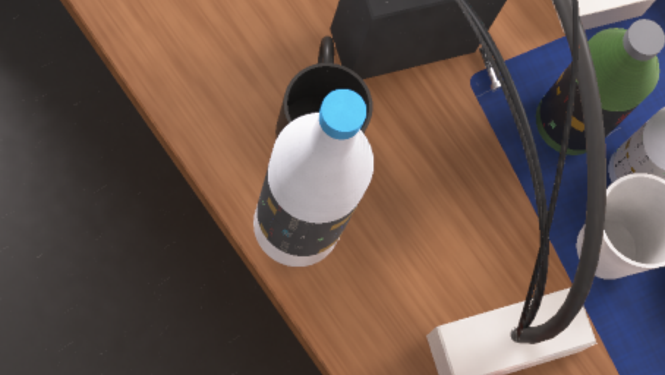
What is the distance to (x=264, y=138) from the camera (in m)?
1.197

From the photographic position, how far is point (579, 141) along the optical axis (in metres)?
1.192

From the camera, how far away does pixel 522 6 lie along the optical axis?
1.265m

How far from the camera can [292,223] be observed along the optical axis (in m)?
1.042

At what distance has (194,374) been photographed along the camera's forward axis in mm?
1813

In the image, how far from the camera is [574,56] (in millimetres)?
916

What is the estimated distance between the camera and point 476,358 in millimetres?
1118

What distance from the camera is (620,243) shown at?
1.207 meters

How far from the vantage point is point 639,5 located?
124.2 cm
